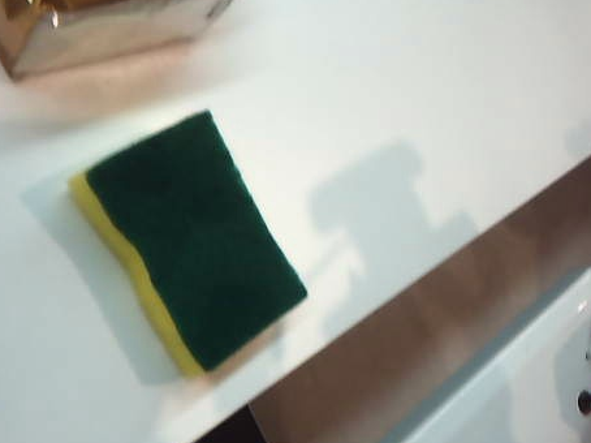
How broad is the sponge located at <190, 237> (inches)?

It's about 2.7 in across.

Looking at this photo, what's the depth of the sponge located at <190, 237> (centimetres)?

26.7 cm, roughly.

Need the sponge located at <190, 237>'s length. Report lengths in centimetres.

Around 10.1 cm, longest side.

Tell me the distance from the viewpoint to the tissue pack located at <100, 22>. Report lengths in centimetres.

23.7 cm or so.

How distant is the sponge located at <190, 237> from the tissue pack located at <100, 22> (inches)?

It comes to 3.7 in.

